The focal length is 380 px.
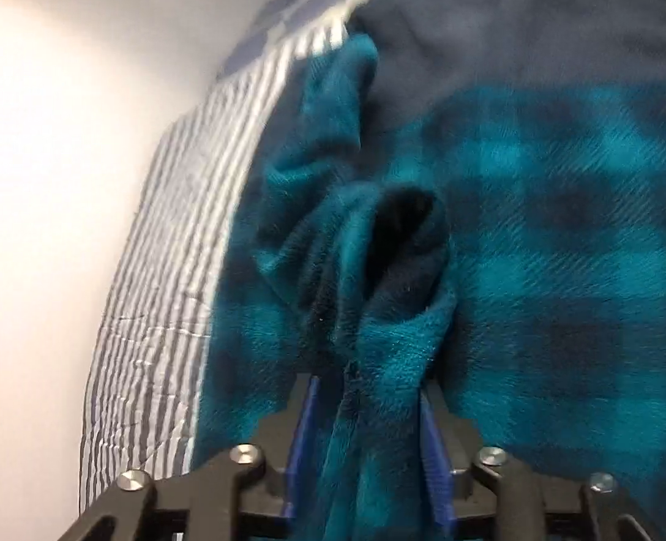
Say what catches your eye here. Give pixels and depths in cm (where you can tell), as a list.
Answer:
- dark navy top panel (539,25): 15.4 cm
- white wall (19,166)
- fleece (392,277): 13.5 cm

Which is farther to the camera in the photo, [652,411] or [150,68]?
[150,68]

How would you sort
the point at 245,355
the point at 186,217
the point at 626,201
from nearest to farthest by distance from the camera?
the point at 626,201 → the point at 245,355 → the point at 186,217

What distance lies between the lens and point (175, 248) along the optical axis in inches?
12.78

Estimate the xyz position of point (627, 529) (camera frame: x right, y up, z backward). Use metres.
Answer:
(0.059, -0.053, -0.045)

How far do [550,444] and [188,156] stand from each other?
0.43 metres

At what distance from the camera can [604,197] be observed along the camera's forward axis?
0.379 ft

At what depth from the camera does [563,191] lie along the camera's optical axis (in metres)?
0.13

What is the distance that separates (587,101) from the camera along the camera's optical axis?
128mm

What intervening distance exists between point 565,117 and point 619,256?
68 millimetres

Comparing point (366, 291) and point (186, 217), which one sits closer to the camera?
point (366, 291)

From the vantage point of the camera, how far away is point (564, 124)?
0.435 ft

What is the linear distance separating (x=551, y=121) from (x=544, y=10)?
0.09 m

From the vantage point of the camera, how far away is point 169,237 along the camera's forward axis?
345 mm

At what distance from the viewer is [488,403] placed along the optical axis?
0.12 metres

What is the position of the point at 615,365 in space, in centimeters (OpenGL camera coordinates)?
(9.2, -3.0, -9.5)

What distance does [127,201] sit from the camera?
49.1 cm

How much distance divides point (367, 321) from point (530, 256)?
6.6 centimetres
